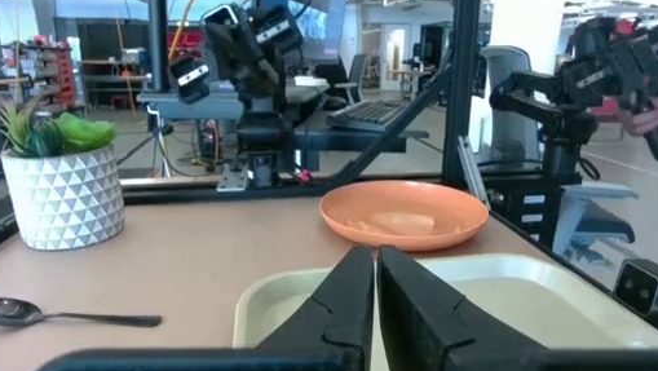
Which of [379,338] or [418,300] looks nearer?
[418,300]

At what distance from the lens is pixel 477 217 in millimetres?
629

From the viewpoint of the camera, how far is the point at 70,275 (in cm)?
51.5

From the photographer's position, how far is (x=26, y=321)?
0.416 meters

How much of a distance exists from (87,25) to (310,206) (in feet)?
17.377

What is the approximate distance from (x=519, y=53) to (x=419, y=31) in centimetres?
364.4

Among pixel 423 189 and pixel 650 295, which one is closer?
pixel 650 295

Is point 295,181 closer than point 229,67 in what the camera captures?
No

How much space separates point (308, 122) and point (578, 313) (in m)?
0.904

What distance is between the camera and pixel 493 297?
46.7 cm

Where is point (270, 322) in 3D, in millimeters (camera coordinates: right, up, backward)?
(-58, -138, -421)

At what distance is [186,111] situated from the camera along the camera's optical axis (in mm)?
1195

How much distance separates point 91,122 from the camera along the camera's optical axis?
61.7 centimetres

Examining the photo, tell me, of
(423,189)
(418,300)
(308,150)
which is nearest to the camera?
(418,300)

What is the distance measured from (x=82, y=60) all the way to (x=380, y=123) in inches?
197.73

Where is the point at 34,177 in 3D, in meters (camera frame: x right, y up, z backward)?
(-0.383, 0.010, -0.547)

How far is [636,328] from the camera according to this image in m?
0.383

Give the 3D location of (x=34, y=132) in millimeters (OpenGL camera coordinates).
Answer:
(-388, 70, -555)

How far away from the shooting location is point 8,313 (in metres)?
0.416

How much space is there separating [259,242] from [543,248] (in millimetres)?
408

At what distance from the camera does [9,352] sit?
380 mm

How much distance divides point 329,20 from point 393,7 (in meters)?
3.655

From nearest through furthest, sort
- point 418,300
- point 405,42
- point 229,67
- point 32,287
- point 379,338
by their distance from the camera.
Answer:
point 418,300 → point 379,338 → point 32,287 → point 229,67 → point 405,42
